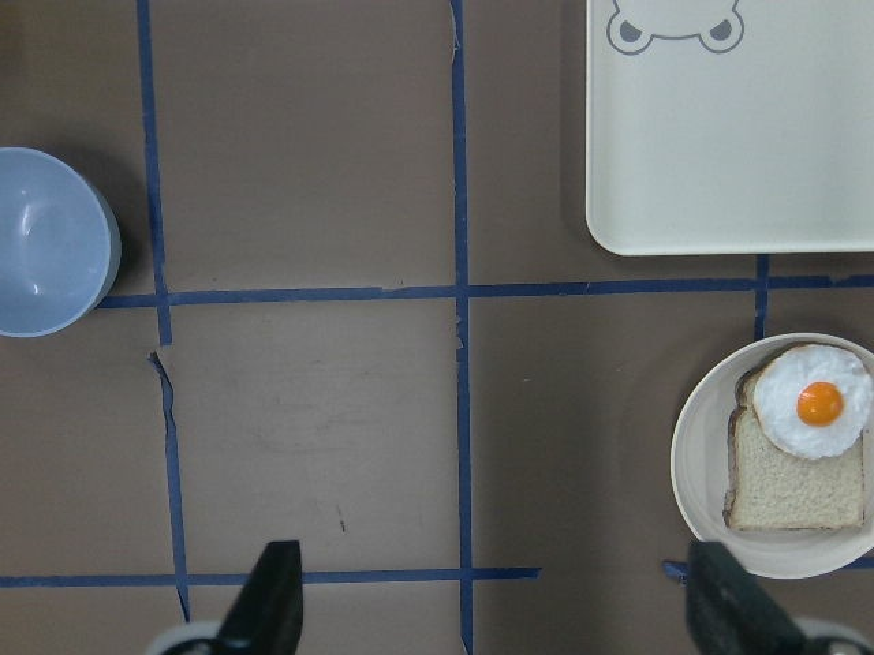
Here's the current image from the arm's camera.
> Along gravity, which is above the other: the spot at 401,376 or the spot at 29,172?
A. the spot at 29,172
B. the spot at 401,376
A
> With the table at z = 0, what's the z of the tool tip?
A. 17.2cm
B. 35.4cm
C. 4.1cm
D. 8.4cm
B
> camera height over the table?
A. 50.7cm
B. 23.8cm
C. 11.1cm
A
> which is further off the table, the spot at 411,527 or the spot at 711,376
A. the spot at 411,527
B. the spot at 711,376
B
